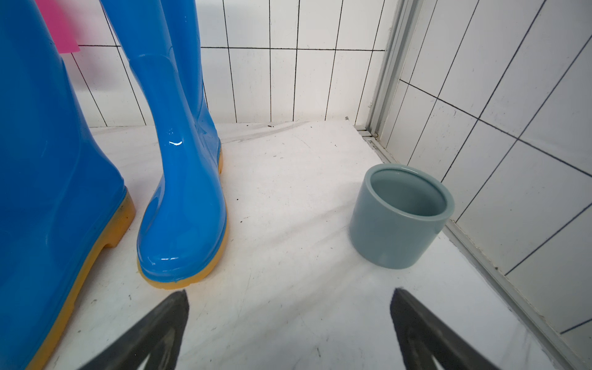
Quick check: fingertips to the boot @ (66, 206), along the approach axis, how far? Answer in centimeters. ~8.4 centimeters
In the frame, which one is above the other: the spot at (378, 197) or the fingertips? the spot at (378, 197)
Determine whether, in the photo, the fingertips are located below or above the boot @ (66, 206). below
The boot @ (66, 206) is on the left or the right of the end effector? left
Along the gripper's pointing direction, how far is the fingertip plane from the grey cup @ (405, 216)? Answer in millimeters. ~78 millimeters
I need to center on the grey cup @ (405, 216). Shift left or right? right
